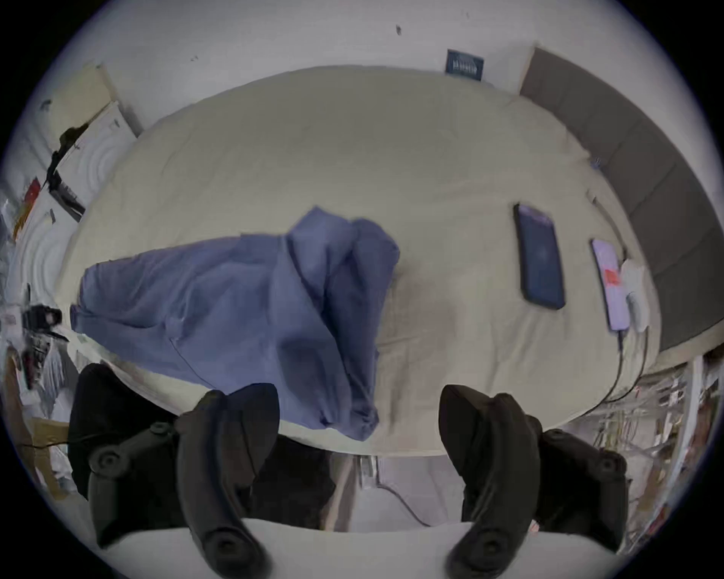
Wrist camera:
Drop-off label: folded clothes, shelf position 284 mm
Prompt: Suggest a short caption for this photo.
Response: Robot grippers facing laundry on a bed

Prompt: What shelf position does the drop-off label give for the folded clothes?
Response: The label gives a shelf position of 284 mm.

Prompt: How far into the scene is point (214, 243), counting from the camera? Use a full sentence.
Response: Point (214, 243) is at a depth of 22.7 cm.

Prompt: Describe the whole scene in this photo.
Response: A wide, round-edged view looks over a bed with a pale beige sheet, with a blue-grey garment or cloth lying on its left side. Two phones and some cables lie toward the right, near a grey padded headboard. Two dark gripper parts reach in from the bottom, and there is clutter on the floor at both sides.

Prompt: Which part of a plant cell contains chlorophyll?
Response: The chloroplasts

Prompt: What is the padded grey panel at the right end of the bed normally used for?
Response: Leaning against as a headboard

